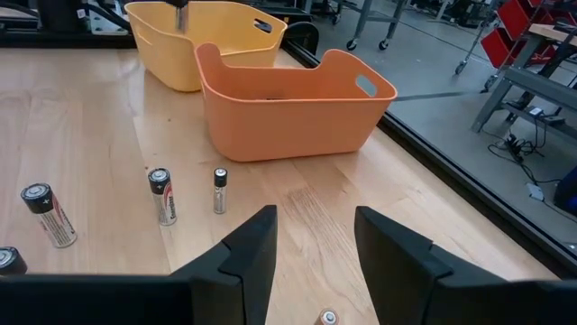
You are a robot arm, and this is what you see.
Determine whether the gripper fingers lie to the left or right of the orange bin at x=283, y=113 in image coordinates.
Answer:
Right.
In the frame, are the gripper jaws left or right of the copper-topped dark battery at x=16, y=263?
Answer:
Right.
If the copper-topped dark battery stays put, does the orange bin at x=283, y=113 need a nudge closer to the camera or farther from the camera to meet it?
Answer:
Closer.
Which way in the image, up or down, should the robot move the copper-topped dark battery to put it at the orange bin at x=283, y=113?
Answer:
Up.
